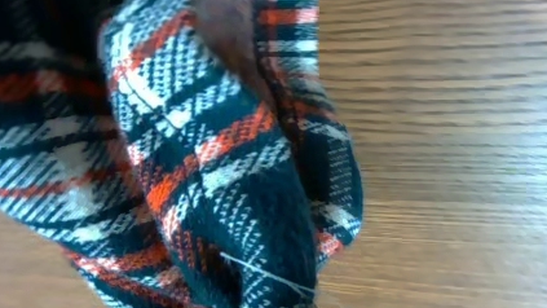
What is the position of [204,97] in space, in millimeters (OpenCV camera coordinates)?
(-13, -11, 78)

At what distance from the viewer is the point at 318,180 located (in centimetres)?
10.2

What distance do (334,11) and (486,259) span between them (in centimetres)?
10.8

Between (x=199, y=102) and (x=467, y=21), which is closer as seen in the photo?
(x=199, y=102)

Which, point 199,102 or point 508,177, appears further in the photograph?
point 508,177

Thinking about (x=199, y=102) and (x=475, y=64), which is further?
(x=475, y=64)

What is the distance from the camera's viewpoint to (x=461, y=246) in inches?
6.08

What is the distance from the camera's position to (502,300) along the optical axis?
166 mm

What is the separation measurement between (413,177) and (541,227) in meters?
0.05

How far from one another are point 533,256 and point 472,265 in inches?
0.82

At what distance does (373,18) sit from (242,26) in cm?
3.7

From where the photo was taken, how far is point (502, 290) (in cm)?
16.3

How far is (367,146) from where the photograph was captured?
0.14m

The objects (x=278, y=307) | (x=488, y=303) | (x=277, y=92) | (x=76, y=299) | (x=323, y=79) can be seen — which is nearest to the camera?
(x=278, y=307)

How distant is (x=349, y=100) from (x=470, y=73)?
0.04 m

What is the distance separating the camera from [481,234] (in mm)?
150

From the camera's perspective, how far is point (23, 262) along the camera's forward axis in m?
0.22

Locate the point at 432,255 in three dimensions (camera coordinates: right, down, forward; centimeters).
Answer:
(6.1, 3.9, 16.0)

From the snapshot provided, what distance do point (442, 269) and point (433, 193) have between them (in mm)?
39

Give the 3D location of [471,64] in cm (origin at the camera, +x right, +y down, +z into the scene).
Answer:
(5.5, -2.5, 11.6)

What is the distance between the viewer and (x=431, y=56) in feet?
0.38

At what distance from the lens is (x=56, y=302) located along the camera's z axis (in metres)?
0.24

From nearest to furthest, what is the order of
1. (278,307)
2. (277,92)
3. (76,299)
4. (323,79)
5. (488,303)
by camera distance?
(278,307) → (277,92) → (323,79) → (488,303) → (76,299)
